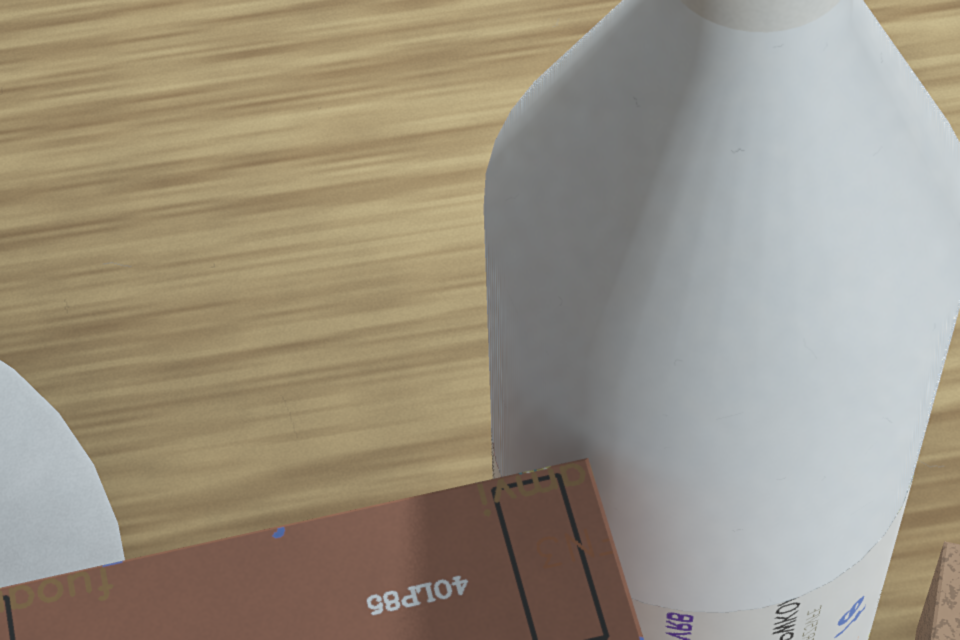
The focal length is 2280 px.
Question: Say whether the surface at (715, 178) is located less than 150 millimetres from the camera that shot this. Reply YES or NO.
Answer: NO

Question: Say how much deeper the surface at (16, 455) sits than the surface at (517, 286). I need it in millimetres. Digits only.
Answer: 238

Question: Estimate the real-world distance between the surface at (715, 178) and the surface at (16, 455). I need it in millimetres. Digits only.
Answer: 322

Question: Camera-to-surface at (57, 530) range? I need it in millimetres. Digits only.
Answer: 620

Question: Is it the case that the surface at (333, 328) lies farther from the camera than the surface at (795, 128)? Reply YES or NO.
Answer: YES

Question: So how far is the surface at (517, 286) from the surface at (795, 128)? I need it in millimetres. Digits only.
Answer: 61

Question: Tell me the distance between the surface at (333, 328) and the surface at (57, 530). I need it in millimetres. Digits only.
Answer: 104

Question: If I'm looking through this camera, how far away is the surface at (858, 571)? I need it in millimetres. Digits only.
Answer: 458

